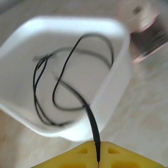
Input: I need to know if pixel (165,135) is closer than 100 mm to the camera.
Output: no
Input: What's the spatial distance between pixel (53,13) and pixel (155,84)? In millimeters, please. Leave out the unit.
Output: 299
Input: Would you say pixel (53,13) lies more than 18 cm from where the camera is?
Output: yes
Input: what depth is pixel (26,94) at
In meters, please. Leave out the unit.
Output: 0.338
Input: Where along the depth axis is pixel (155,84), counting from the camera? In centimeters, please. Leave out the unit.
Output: 27.4
